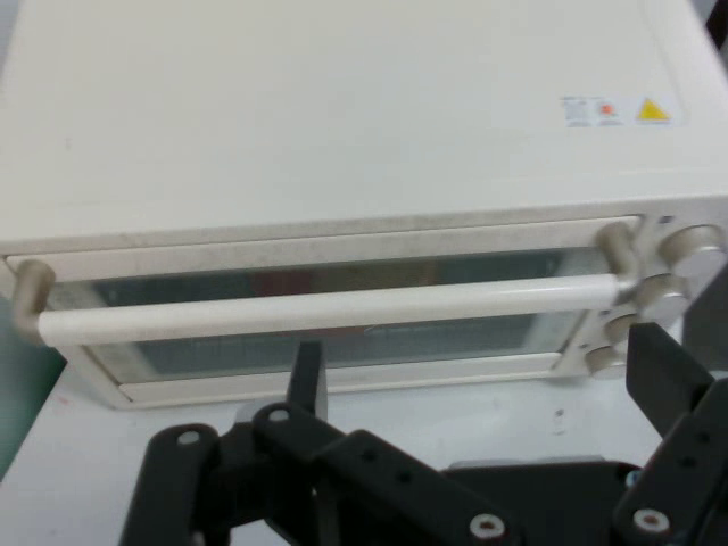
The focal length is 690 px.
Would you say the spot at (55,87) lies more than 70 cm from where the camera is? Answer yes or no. No.
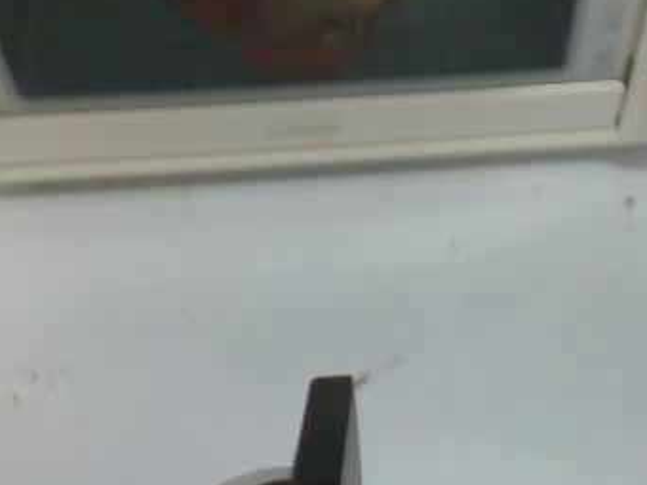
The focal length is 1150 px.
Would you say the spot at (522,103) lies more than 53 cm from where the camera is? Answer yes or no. Yes.
